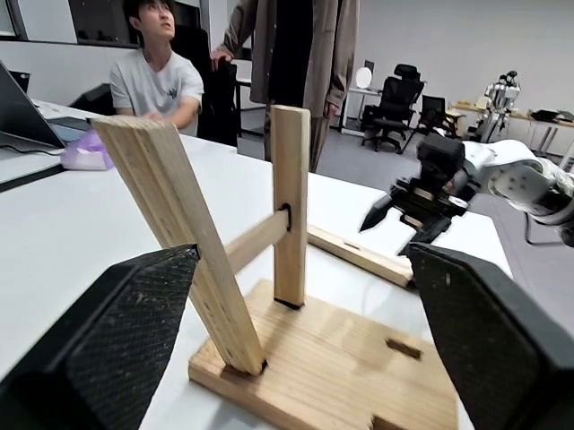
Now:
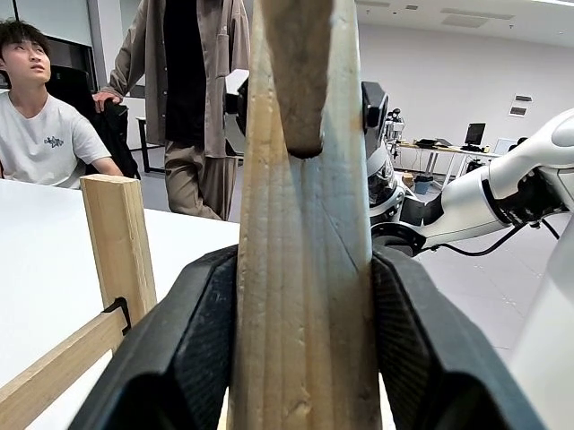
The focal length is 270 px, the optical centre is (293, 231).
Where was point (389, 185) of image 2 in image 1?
moved
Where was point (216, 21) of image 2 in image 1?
out of view
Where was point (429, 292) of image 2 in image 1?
on the gripper
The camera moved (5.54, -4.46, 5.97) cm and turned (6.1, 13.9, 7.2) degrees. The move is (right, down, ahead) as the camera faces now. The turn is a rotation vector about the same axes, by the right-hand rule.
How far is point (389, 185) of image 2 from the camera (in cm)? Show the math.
Same point in image 1: it moved, so can't triangulate
Depth by eye: about 33.0 cm
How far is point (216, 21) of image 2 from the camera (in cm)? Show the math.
Same point in image 1: out of view, so can't triangulate
Depth by eye: about 101.1 cm
